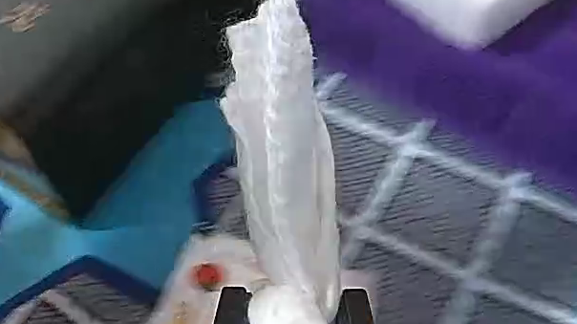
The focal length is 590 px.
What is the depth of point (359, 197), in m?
0.212
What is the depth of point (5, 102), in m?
0.175
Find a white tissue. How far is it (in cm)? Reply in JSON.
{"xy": [299, 314], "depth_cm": 11.1}
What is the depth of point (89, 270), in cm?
20.2
